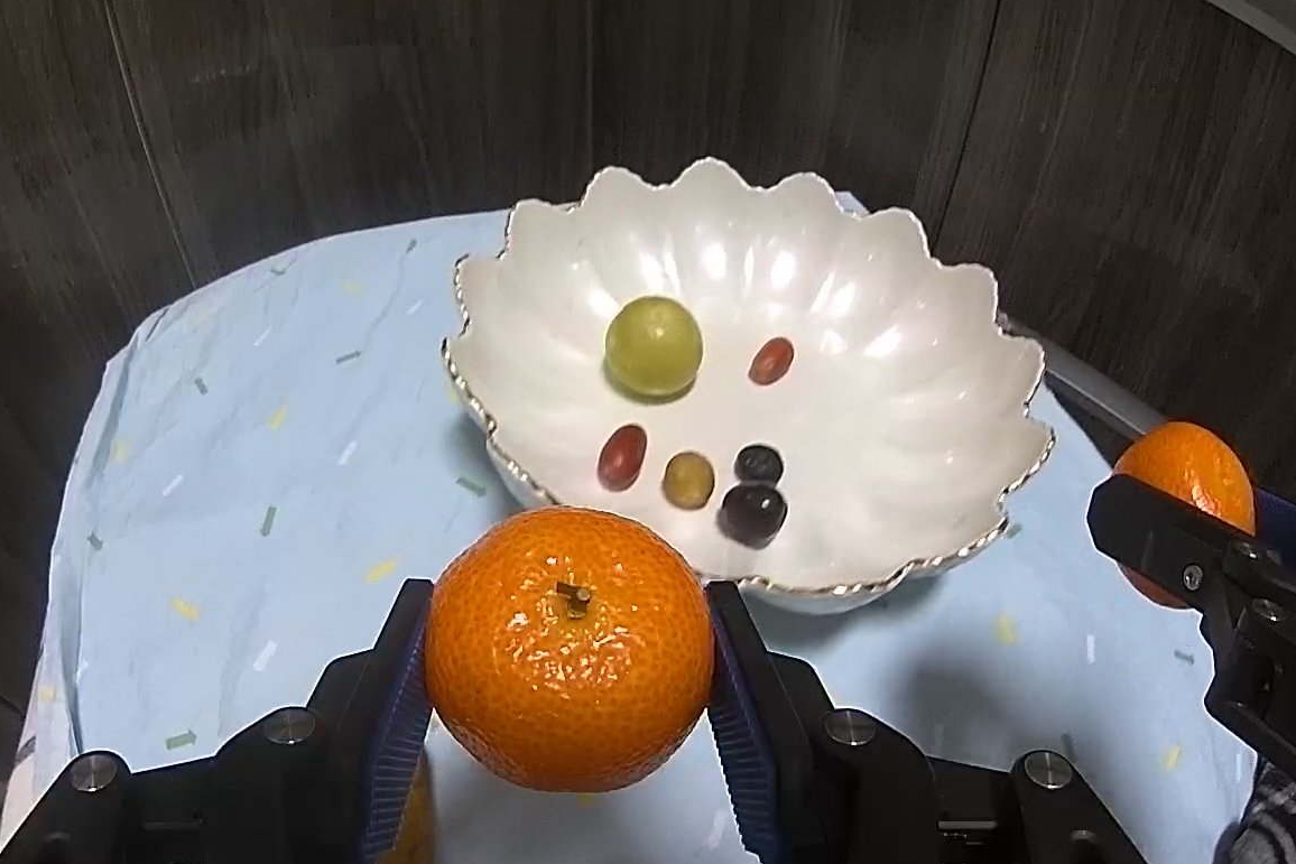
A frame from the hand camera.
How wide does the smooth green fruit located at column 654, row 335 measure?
~4.6 centimeters
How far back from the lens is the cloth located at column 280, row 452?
~32.5 centimeters
